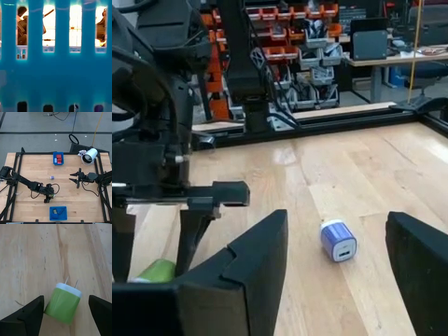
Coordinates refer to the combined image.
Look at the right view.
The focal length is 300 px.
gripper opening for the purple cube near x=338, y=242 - 0.04 m.
